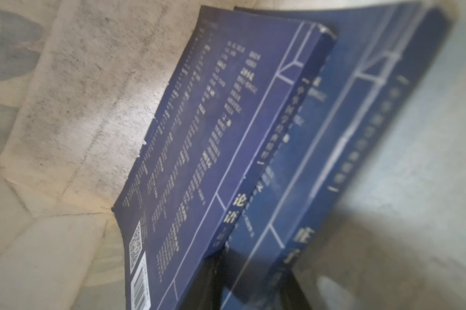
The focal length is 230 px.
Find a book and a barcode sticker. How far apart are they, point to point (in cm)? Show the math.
Book: pixel (251, 61), depth ~ 9.9 cm
Barcode sticker: pixel (141, 302), depth ~ 11.6 cm
Gap across the image ~ 12.3 cm
Depth gap = 11.6 - 9.9 = 1.7 cm
Distance = sqrt(gap across the image**2 + depth gap**2) = sqrt(12.3**2 + 1.7**2) = 12.4 cm
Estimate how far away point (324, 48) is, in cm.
7.5
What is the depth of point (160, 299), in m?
0.104
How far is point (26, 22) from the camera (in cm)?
12.4
